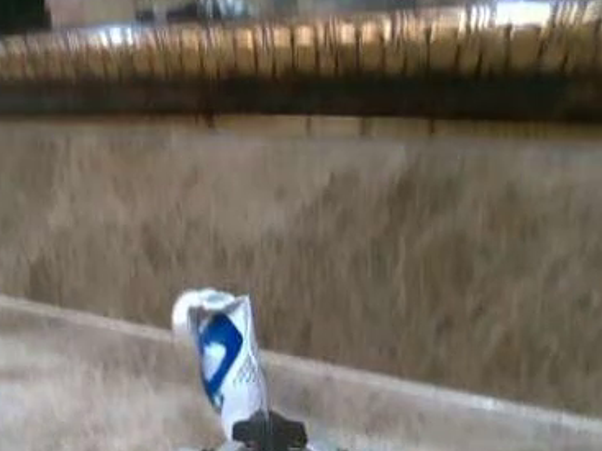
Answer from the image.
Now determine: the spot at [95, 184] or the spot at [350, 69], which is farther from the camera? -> The spot at [95, 184].
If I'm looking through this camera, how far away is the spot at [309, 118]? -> 34.7 centimetres.
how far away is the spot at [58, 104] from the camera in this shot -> 40.6 centimetres.
